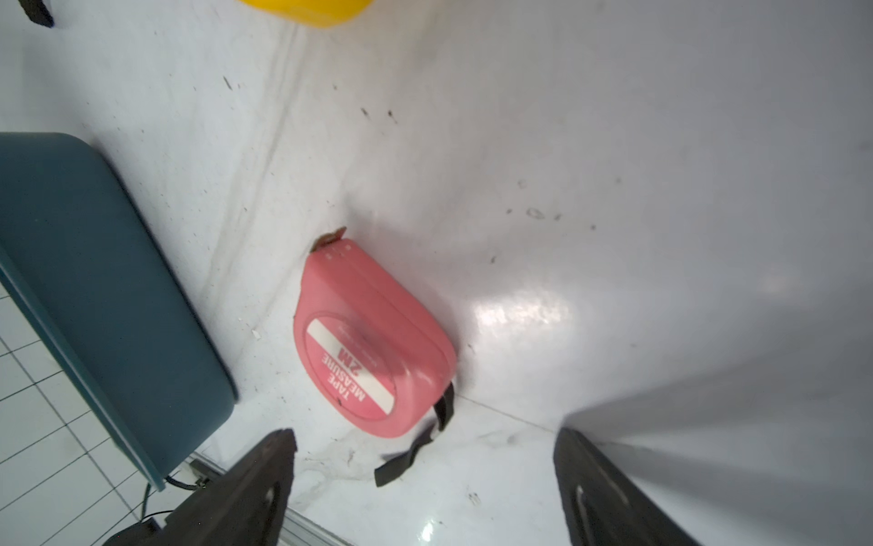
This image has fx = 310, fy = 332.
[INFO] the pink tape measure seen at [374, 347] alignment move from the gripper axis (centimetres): left by 1.6, then up by 2.5
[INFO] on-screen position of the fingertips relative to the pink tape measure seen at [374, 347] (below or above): below
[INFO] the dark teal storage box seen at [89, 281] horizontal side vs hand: left
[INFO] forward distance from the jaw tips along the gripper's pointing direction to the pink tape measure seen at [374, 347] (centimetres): 1.4
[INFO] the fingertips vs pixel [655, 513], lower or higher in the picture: higher
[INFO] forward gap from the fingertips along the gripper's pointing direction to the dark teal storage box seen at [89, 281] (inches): 3.7
